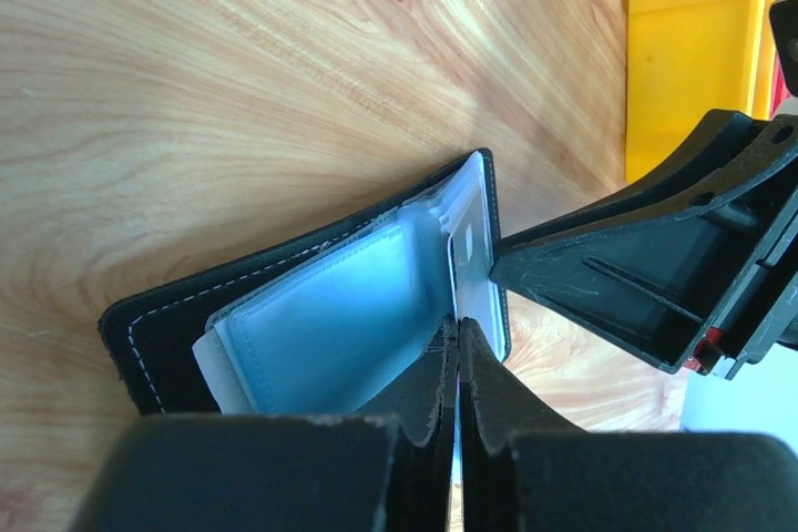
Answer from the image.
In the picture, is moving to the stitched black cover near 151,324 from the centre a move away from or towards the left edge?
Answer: Towards.
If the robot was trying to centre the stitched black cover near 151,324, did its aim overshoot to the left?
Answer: No.
